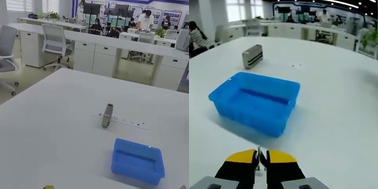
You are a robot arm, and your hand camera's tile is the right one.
**Which is more close to camera, the surface at [275, 81] or the surface at [306, 28]?
A: the surface at [275, 81] B: the surface at [306, 28]**
A

**Tell me how far into the scene the blue container located at [256, 101] sits, measured from the camera.
A: 28.2 centimeters B: 14.6 centimeters C: 7.5 centimeters D: 3.9 centimeters**
A

**Could you check which is nearer to the camera, the surface at [309, 17] or the surface at [324, 68]?
A: the surface at [309, 17] B: the surface at [324, 68]**
B

**How far from the blue container located at [256, 101] is the surface at [302, 47]?
A: 54.5 centimeters B: 94.1 centimeters C: 162.3 centimeters D: 280.1 centimeters**
A

**Who's farther from the camera here, the surface at [302, 47] or the surface at [322, 89]?
A: the surface at [322, 89] B: the surface at [302, 47]**
B

